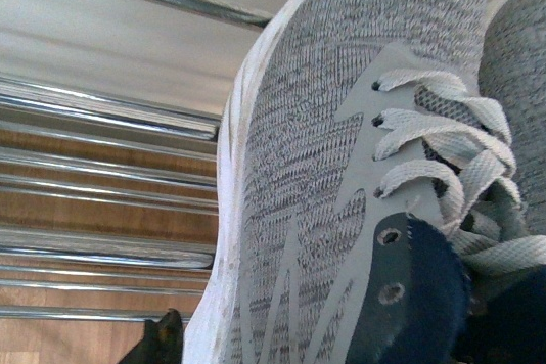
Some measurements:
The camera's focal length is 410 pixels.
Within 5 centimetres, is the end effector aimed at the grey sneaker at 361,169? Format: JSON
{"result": true}
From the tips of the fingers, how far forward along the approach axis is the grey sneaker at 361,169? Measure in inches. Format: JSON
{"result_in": 0.6}
